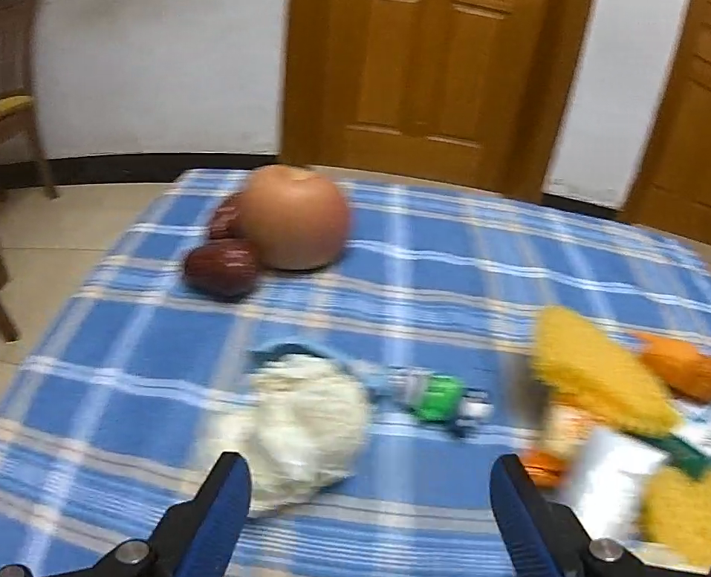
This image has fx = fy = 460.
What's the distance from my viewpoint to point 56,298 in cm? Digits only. 110.4
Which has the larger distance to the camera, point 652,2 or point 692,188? point 692,188
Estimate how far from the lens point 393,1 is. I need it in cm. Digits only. 142.3
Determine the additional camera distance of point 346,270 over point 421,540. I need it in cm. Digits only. 14.2
